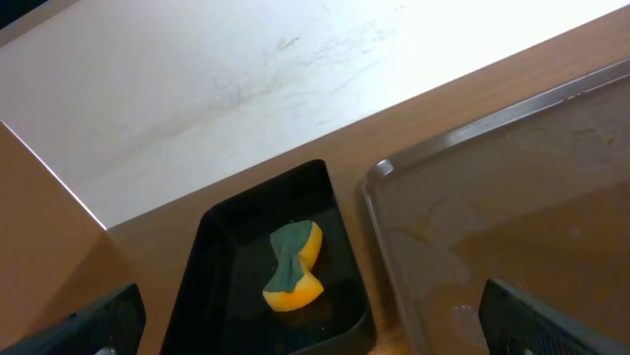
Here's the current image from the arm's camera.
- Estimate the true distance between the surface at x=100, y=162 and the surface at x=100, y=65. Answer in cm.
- 18.8 cm.
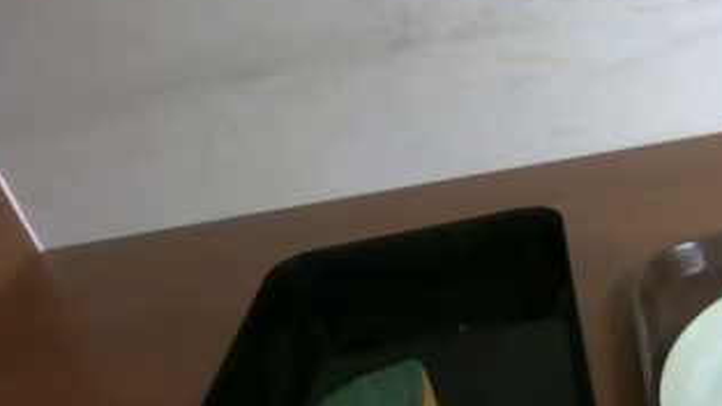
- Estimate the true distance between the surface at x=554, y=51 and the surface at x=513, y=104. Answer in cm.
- 5.4 cm.
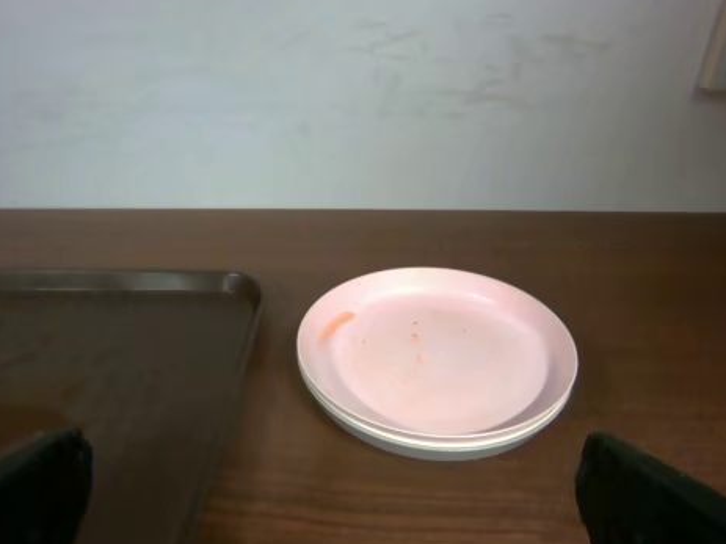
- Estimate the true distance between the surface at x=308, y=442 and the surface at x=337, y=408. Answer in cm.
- 3.0 cm.
